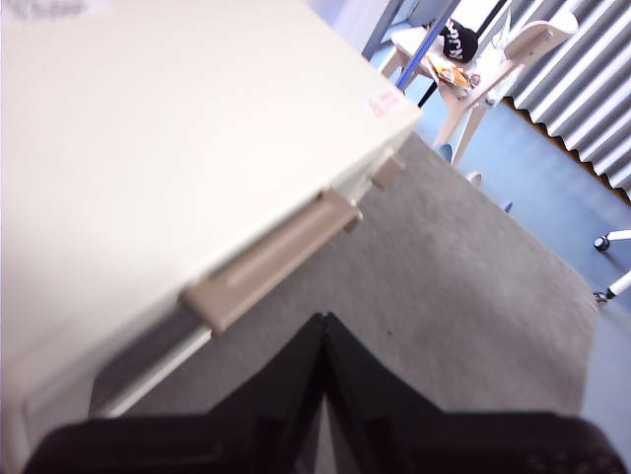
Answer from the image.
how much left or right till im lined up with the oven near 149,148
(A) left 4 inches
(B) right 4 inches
A
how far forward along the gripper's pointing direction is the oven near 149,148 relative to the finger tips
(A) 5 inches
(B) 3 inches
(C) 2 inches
A
